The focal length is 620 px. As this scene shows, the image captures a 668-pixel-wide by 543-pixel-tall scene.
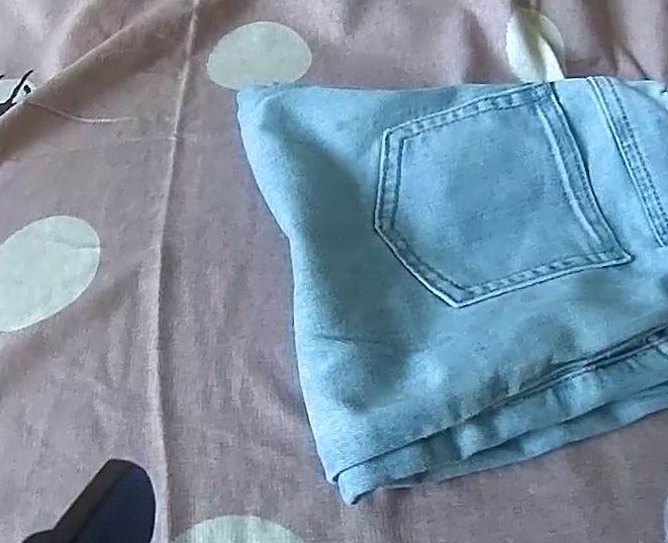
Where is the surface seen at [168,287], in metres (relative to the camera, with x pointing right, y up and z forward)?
(-0.076, -0.007, 0.277)

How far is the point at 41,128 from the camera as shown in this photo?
340 mm

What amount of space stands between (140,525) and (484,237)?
0.666ft

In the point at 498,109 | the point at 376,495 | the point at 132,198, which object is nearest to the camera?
the point at 376,495

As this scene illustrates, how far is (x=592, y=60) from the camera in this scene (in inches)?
16.08

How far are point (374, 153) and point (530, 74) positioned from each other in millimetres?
167

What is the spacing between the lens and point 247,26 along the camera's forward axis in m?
0.40

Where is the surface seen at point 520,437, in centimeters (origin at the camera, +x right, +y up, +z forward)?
(7.3, -6.6, 23.2)

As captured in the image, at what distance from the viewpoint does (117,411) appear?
0.789 ft

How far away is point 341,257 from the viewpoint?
246 millimetres

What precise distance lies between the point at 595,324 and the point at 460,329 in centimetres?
5.2

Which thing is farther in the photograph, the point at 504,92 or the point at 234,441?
the point at 504,92

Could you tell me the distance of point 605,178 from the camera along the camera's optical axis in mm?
272

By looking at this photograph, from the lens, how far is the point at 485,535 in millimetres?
213

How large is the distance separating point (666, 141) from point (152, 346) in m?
0.25

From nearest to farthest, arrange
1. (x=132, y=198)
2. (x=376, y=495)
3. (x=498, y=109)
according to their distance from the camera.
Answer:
(x=376, y=495)
(x=498, y=109)
(x=132, y=198)

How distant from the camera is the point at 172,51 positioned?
38.2 cm

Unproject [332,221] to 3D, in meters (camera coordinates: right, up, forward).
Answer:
(-0.001, 0.021, 0.258)

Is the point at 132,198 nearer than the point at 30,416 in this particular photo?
No

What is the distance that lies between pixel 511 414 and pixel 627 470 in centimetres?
6.3

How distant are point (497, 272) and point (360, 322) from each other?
2.73 inches

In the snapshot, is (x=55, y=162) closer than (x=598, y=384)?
No

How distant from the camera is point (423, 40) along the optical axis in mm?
393
